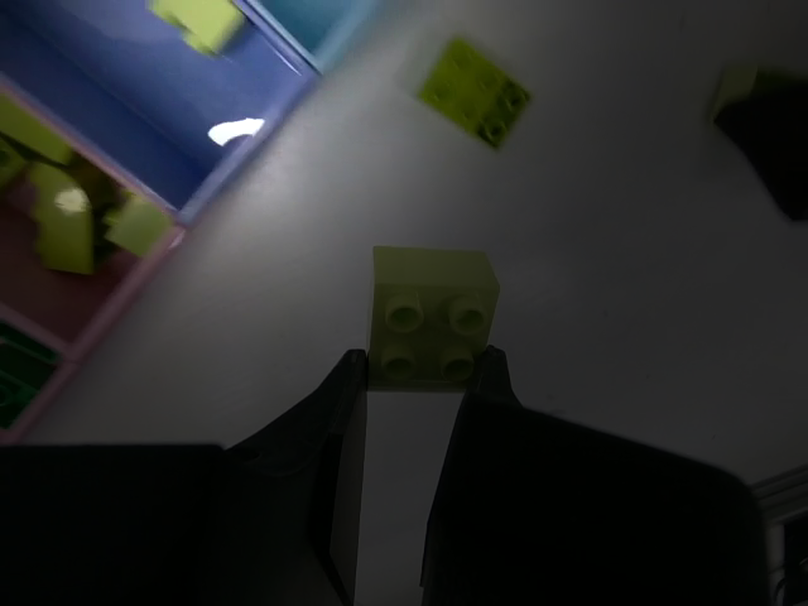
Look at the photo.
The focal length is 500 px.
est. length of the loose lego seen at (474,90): 0.047 m
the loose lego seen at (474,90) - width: 0.032 m
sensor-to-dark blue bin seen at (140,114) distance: 0.229 m
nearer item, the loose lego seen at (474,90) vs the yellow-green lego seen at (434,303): the yellow-green lego
